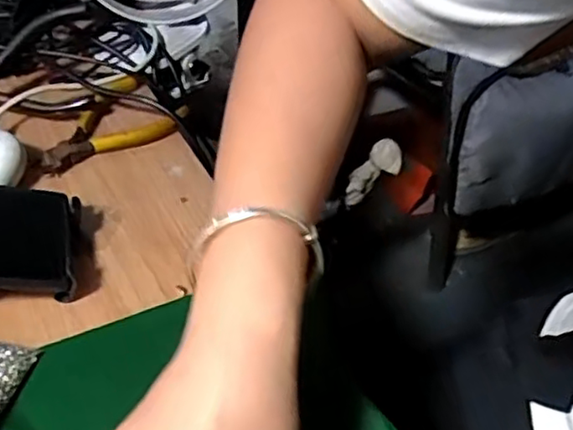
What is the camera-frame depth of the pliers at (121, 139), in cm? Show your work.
Edges: (40, 166), (176, 121)
True span across the view: about 10.5 cm
Apparent span = sqrt((176 - 40)^2 + (166 - 121)^2) = 143 px
Focal length: about 650 px
Distance from the camera = focal length * true span / apparent span = 650 * 10.5 / 143 = 47.7 cm
